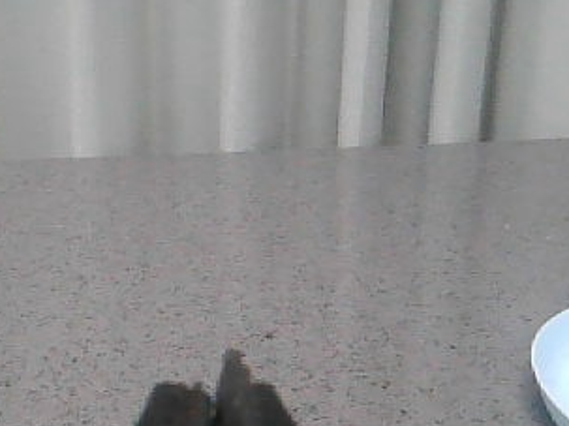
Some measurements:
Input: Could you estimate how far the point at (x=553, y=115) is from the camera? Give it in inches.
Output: I'd estimate 34.3 in.
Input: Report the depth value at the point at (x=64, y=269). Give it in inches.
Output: The point at (x=64, y=269) sits about 22.7 in away.
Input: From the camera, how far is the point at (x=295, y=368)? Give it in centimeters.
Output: Somewhere near 47.0 cm.
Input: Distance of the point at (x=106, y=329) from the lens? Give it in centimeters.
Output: Estimated at 50.2 cm.
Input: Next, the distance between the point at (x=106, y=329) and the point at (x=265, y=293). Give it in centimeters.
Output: Looks like 10.1 cm.
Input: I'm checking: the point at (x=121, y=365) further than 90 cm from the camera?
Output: no
